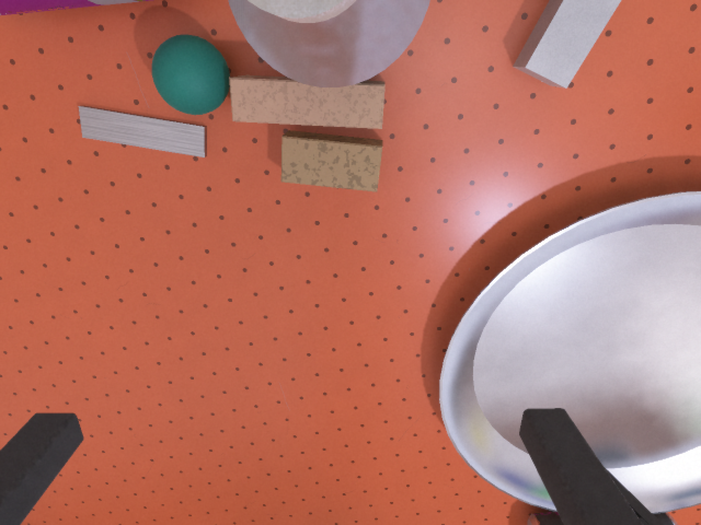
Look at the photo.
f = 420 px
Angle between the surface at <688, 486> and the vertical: 46 deg
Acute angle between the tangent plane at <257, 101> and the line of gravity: 90 deg
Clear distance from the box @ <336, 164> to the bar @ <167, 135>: 5.1 centimeters
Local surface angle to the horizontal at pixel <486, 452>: 37 deg
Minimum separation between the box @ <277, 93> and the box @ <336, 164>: 0.8 centimeters
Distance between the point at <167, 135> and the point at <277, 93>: 8.7 centimeters
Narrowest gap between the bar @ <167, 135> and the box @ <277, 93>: 2.8 centimeters
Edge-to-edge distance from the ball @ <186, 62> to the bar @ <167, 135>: 1.3 centimeters
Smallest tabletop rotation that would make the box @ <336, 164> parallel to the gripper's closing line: 5 deg
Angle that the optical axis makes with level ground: 64 deg
